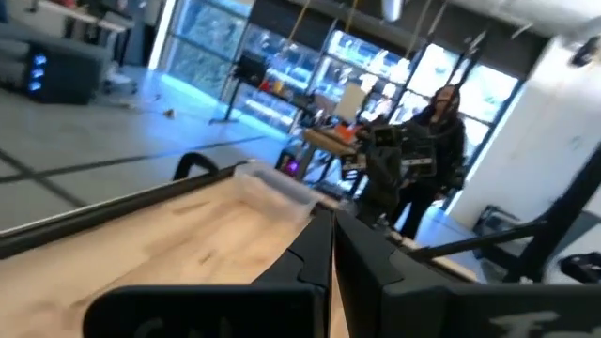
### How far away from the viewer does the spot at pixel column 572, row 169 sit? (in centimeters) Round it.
406 centimeters.

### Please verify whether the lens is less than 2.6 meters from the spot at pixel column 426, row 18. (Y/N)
N

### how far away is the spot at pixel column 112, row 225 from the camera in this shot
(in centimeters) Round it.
Close to 44 centimeters.

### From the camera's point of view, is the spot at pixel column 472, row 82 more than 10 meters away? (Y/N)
N

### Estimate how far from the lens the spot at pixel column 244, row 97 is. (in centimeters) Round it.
It's about 498 centimeters away.

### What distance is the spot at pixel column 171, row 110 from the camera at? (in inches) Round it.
The depth is 162 inches.

